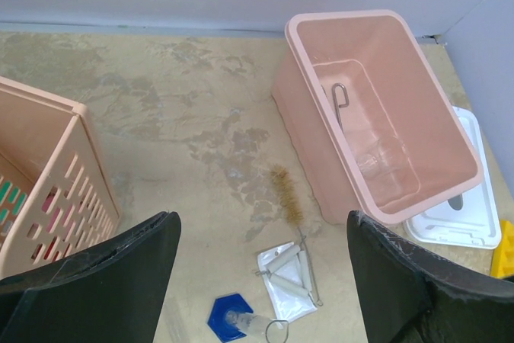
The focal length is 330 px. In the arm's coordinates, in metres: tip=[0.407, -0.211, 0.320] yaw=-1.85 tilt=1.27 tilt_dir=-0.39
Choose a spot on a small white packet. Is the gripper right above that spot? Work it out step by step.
Small white packet: at (293, 306)
Going straight down, the gripper lands at: (189, 275)
Gap right in the picture ≈ 0.140 m
Gap up in the picture ≈ -0.035 m
Picture right, in the arm's axes = (cos(yaw), sin(yaw)) = (cos(-1.85), sin(-1.85)) = (-0.276, -0.961)
Picture up, in the arm's axes = (-sin(yaw), cos(yaw)) = (0.961, -0.276)
Move = gap right × picture right + gap up × picture up = 0.140 × (-0.276, -0.961) + (-0.035) × (0.961, -0.276) = (-0.072, -0.125) m
Target = tip + move = (0.407, -0.211) + (-0.072, -0.125) = (0.335, -0.336) m
Distance to move = √((-0.072)² + (-0.125)²) = 0.144 m
Lined up (within 0.02 m)? 0.144 ≥ 0.02, so no
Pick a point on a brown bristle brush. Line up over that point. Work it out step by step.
Brown bristle brush: at (282, 181)
Going straight down, the gripper lands at: (189, 275)
Gap right in the picture ≈ 0.121 m
Gap up in the picture ≈ 0.141 m
Picture right, in the arm's axes = (cos(yaw), sin(yaw)) = (cos(-1.85), sin(-1.85)) = (-0.276, -0.961)
Picture up, in the arm's axes = (-sin(yaw), cos(yaw)) = (0.961, -0.276)
Move = gap right × picture right + gap up × picture up = 0.121 × (-0.276, -0.961) + 0.141 × (0.961, -0.276) = (0.102, -0.155) m
Target = tip + move = (0.407, -0.211) + (0.102, -0.155) = (0.509, -0.366) m
Distance to move = √(0.102² + (-0.155)²) = 0.186 m
Lined up before the move (within 0.02 m)? 0.186 ≥ 0.02, so no
